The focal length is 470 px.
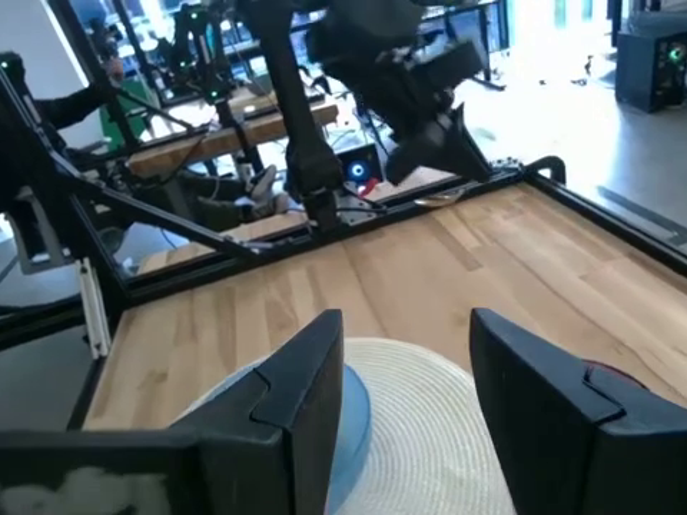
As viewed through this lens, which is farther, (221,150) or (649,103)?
(649,103)

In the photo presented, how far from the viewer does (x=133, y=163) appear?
1.634 m

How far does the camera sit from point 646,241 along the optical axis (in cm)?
57.2

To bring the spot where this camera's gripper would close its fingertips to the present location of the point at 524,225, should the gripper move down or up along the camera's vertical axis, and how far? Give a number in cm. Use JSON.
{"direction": "up", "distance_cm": 6.7}

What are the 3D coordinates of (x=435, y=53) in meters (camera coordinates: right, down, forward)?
(0.079, -0.174, 0.393)

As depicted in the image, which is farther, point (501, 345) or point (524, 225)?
point (524, 225)

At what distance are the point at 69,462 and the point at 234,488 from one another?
0.014m

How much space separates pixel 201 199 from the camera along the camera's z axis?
1.872m

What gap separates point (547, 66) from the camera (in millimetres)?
4226

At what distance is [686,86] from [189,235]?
3.664m

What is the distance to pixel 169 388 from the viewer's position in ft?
1.910

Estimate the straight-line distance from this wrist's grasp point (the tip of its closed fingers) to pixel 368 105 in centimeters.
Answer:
35.1

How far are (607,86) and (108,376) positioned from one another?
13.808 ft

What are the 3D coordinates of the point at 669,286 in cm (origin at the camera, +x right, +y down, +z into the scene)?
(37.6, 3.4, 51.3)

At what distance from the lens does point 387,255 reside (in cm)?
72.2

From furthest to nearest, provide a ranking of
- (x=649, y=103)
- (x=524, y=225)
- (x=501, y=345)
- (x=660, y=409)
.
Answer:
(x=649, y=103) > (x=524, y=225) > (x=501, y=345) > (x=660, y=409)

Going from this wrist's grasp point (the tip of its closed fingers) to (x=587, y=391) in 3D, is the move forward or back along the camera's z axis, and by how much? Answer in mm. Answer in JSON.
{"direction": "back", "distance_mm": 43}

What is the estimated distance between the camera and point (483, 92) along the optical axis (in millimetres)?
4338

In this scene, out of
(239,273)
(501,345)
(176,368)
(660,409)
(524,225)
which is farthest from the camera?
(239,273)

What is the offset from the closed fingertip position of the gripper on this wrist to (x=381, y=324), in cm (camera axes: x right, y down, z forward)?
(3.1, 6.6, 48.0)

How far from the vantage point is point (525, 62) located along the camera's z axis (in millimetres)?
4458

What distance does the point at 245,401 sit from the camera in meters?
0.066

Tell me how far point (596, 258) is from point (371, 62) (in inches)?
15.61

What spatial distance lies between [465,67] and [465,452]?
336 millimetres

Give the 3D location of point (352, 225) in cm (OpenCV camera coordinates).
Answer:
(1.7, -5.5, 79.3)

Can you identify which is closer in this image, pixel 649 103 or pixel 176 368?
pixel 176 368

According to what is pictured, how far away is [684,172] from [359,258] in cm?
239.0
